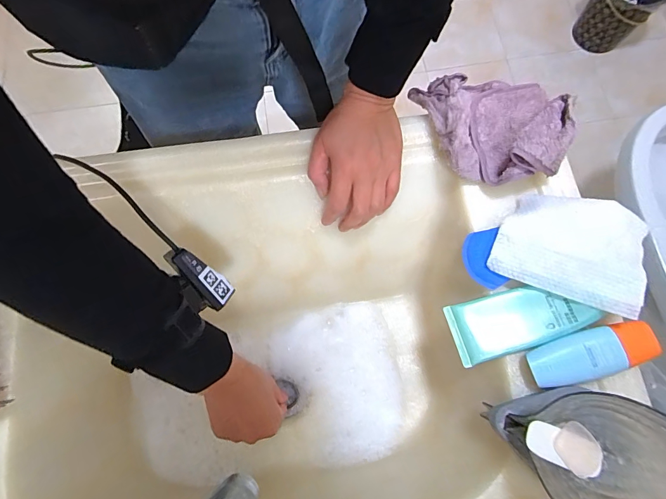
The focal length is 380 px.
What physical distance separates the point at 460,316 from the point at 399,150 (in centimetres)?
18.5

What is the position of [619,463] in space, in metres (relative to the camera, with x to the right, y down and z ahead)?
(0.217, 0.163, 0.288)

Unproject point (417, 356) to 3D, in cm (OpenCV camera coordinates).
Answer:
(11.1, 14.1, 50.0)

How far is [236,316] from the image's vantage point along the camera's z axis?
49.2 cm

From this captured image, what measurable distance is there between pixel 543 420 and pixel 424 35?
0.34 meters

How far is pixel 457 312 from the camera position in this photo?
38.2 centimetres

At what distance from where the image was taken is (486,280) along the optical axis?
379 mm

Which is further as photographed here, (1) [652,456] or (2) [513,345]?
(2) [513,345]

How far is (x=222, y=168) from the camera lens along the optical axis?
0.42m

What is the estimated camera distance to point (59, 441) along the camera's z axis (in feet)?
1.28

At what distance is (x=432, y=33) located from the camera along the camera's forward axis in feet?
1.12

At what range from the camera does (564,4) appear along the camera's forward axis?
4.774 feet

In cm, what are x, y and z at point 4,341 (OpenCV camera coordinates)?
(-31.7, 8.9, 36.6)

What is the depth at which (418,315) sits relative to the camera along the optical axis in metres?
0.51

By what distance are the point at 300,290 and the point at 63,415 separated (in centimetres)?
28.8

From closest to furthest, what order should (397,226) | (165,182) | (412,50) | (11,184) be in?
(11,184) → (412,50) → (165,182) → (397,226)

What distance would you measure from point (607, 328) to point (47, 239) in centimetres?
45.2

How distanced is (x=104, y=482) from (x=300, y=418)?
22.1 centimetres

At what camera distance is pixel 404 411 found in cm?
48.2

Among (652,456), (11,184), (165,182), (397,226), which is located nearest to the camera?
(11,184)

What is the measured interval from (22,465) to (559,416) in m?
0.48

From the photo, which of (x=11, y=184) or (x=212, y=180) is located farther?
(x=212, y=180)

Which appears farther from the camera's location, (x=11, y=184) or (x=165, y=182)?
(x=165, y=182)
